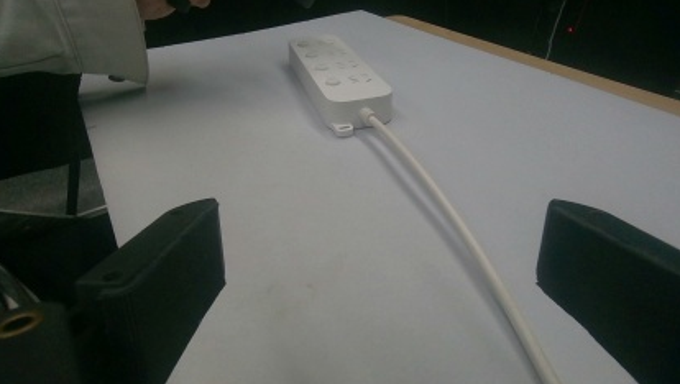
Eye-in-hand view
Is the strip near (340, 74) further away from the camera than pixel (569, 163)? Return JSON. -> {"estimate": true}
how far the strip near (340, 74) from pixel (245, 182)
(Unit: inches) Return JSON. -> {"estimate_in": 6.5}
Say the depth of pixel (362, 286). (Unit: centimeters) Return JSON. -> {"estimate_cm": 20.6}
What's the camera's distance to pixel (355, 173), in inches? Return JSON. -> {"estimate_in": 11.3}
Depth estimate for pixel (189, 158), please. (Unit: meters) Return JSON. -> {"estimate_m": 0.301}
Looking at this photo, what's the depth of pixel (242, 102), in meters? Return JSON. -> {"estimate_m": 0.380}
